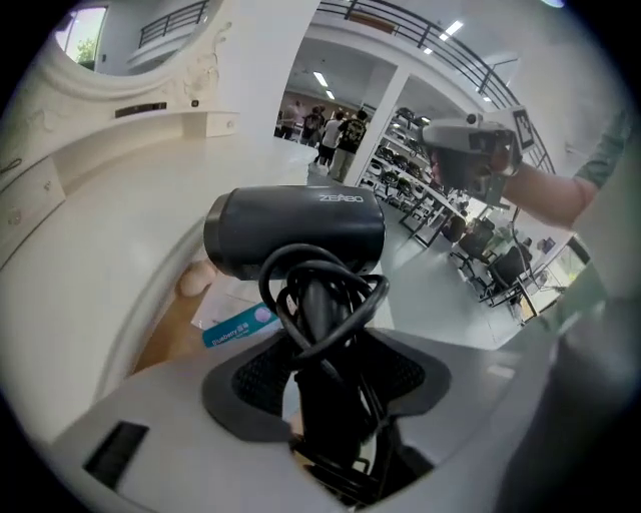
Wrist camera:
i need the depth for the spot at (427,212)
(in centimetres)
I'd say 302 cm.

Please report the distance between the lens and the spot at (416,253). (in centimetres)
That's 201 cm.

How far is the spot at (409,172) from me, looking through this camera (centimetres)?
Around 258 cm.

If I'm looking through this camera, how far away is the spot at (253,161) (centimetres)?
About 29 cm from the camera.

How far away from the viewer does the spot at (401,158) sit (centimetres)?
Somewhere near 246 cm.

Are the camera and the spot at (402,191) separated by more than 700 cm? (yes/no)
No.

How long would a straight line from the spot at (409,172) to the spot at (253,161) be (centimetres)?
Best guess: 330 cm.

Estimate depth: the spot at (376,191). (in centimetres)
Roughly 299 cm.

